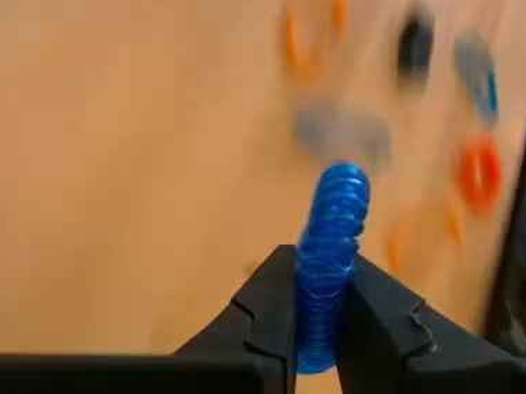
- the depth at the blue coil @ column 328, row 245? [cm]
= 8.3
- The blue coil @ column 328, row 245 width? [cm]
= 1.0
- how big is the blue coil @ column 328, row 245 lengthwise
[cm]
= 4.3
